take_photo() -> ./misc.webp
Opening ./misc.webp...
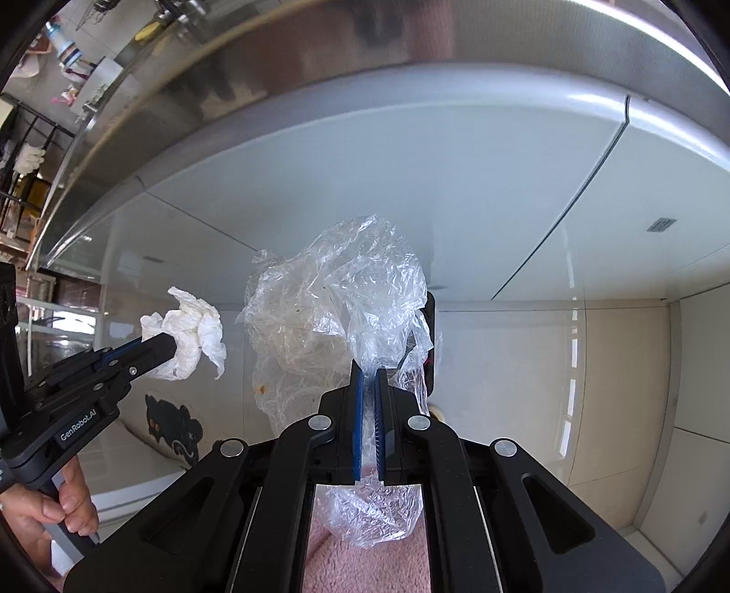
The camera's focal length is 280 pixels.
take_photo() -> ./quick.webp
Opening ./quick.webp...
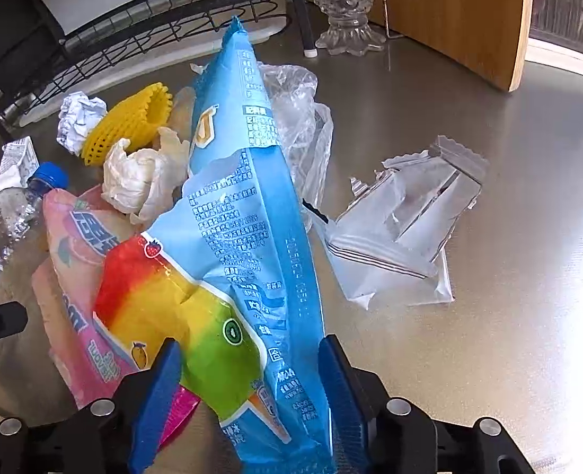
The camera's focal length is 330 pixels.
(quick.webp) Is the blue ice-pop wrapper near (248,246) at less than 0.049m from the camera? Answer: No
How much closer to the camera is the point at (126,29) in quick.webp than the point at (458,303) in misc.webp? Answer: 0.561m
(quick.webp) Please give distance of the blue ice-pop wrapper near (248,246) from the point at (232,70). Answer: Around 0.081m
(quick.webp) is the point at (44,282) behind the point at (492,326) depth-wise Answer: Yes
